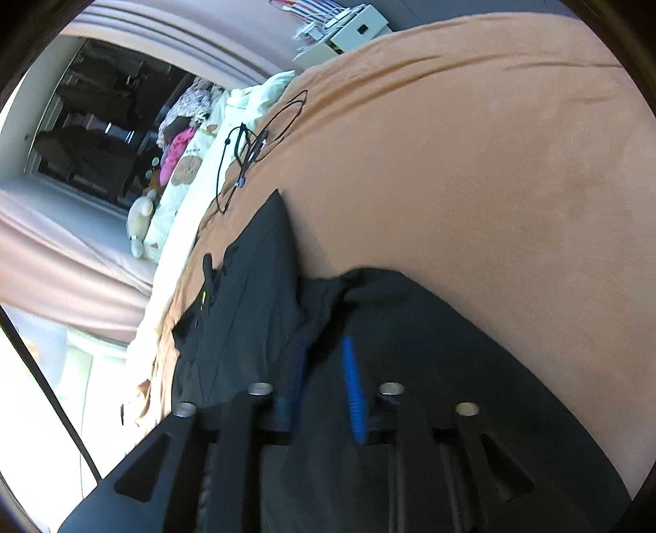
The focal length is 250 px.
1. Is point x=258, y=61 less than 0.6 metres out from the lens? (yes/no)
no
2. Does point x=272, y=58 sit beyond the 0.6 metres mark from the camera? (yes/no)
yes
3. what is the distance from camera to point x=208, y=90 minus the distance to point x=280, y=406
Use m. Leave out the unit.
0.987
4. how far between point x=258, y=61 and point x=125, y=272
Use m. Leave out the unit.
1.371
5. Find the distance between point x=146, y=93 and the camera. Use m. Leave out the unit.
1.062
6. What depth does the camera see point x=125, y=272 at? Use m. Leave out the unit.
1.185
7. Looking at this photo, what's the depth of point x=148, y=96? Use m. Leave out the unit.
1.091
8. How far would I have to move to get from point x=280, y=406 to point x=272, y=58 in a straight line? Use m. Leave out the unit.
1.426
